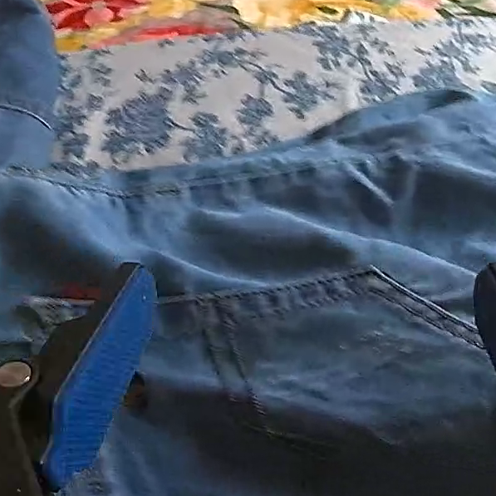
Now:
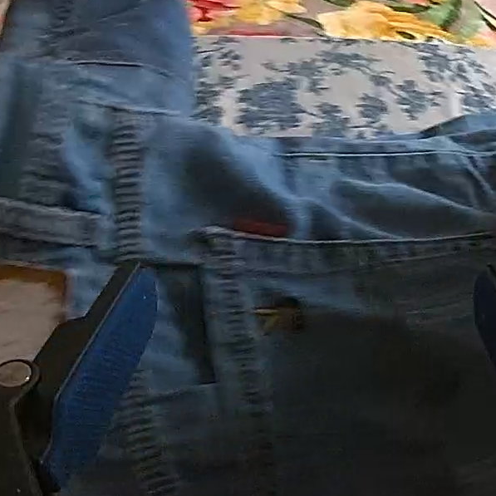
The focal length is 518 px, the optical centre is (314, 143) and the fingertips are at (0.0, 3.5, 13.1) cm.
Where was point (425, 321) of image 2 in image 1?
[291, 388]
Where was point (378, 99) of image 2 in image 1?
[262, 100]
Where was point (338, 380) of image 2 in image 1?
[192, 463]
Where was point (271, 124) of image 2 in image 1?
[138, 146]
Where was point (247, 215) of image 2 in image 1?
[74, 279]
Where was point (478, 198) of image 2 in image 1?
[371, 214]
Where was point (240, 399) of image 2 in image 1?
[85, 490]
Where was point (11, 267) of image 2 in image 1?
out of view
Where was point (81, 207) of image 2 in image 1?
out of view
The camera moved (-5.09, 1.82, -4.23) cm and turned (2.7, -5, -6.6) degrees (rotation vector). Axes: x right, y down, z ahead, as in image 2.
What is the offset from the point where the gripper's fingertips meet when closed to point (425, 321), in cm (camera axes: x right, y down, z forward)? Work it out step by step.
Match in image 1: (291, 388)
Lens distortion: too large to triangulate
Depth by eye ≈ 20.4 cm
Right of the camera ≈ 4.6 cm
Down from the camera ≈ 7.5 cm
From the fingertips = (right, down, depth) - fingertips = (4.6, 7.5, 20.4) - (0.0, 3.5, 13.1) = (4.6, 4.0, 7.3) cm
Between the fingers? no
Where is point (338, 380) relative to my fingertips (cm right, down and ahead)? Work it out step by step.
Match in image 1: (192, 463)
Lens distortion: too large to triangulate
Depth by eye ≈ 18.8 cm
Right of the camera ≈ 0.9 cm
Down from the camera ≈ 9.3 cm
From the fingertips = (right, down, depth) - fingertips = (0.9, 9.3, 18.8) - (0.0, 3.5, 13.1) = (0.9, 5.8, 5.7) cm
Between the fingers? no
